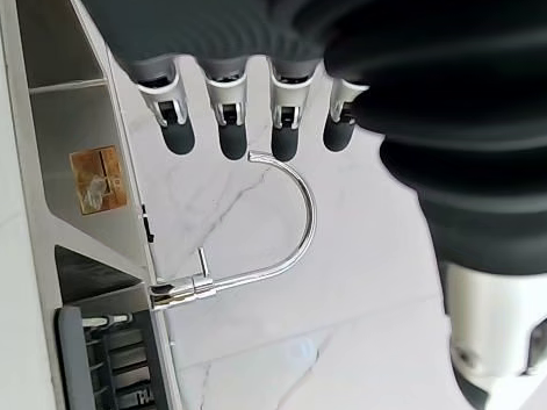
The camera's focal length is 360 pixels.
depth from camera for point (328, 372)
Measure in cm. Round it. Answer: approx. 69 centimetres
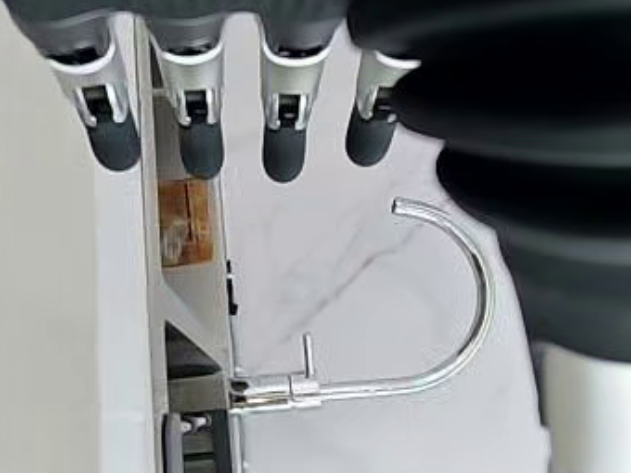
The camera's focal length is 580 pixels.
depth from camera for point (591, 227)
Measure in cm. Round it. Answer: approx. 6 centimetres
